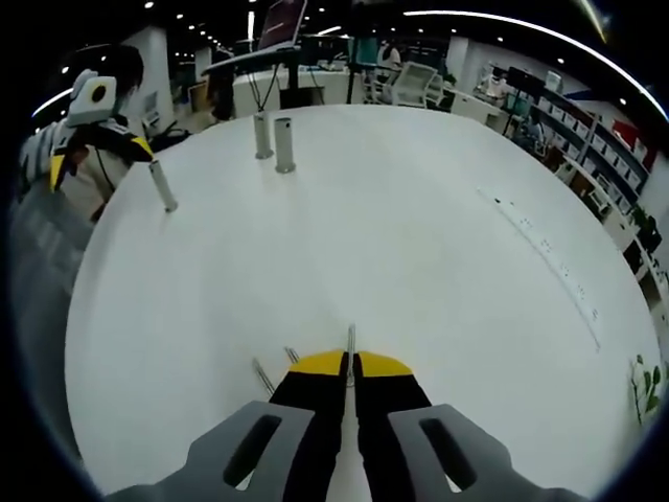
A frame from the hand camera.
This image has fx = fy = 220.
For this image, is the spot at (x=375, y=291) less than 13 inches away from the camera? (Y/N)
Y.
How far from the camera would you say the thin metal cotter pin located at (x=350, y=339) is, in inches?
That's 5.0 inches.
which is nearer, the spot at (x=494, y=94) or the spot at (x=307, y=312)
It looks like the spot at (x=307, y=312) is nearer.
Not the pixel distance, the real one: how far is the spot at (x=385, y=292) from the spot at (x=375, y=291), in inches?
Around 0.3 inches.
Which lies at the greater depth: the spot at (x=234, y=335) or the spot at (x=385, y=292)?
That's the spot at (x=385, y=292).
Of the spot at (x=385, y=289) and the spot at (x=342, y=155), which lies nearer to the camera?
Looks like the spot at (x=385, y=289).
